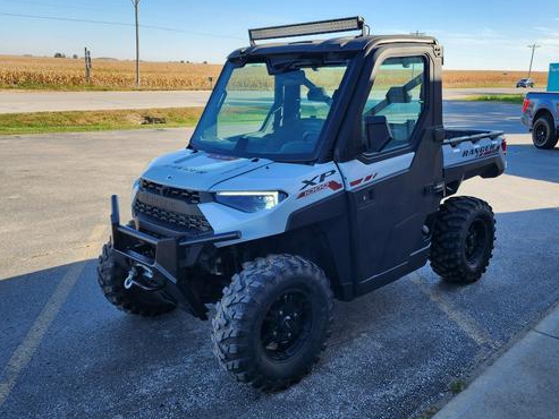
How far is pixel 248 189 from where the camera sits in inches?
130

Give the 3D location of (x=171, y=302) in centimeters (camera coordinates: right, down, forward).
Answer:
(-76, 66, 380)

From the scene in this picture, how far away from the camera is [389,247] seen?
4034 mm

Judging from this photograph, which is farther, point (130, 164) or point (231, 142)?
point (130, 164)

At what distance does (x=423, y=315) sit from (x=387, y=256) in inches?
32.8

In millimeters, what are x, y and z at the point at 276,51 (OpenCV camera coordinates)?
(-24, -1185, 4009)

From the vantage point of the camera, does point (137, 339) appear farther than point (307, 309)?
Yes

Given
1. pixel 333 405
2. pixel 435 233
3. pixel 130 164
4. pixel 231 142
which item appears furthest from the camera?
pixel 130 164

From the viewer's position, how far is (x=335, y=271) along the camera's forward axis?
3.76 m

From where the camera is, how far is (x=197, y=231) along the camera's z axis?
337cm

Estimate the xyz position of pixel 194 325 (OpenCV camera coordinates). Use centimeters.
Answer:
(-69, 94, 437)

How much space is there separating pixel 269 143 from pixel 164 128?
592 inches

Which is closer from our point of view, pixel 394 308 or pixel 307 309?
pixel 307 309

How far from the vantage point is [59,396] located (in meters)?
3.42

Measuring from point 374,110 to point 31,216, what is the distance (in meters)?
5.58

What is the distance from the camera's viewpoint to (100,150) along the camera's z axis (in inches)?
521

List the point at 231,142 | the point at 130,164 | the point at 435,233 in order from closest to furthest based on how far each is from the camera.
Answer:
1. the point at 231,142
2. the point at 435,233
3. the point at 130,164

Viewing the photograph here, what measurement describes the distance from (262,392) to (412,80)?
101 inches

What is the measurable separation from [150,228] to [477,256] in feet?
10.6

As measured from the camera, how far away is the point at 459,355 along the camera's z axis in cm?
384

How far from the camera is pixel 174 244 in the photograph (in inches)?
125

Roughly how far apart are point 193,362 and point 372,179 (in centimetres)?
181

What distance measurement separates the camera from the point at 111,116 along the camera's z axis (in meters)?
20.7
